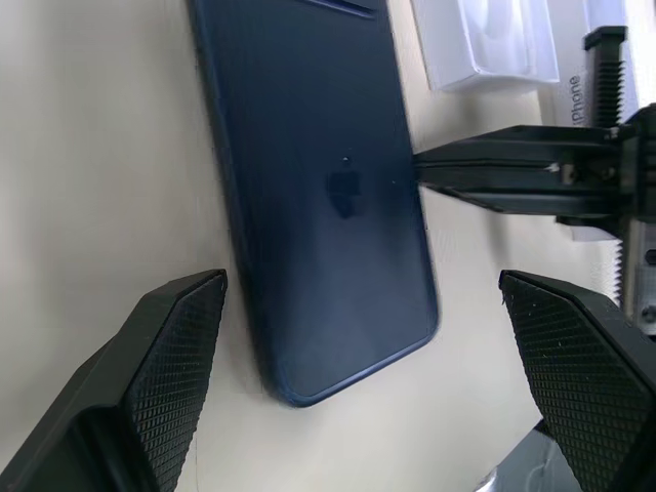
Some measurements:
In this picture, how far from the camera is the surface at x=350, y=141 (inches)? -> Roughly 5 in from the viewpoint.
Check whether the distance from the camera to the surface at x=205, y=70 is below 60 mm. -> No.
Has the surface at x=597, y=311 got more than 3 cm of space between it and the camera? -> Yes.
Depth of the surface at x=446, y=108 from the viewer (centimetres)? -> Close to 18 cm.
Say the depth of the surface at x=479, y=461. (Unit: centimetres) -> Approximately 18 cm.
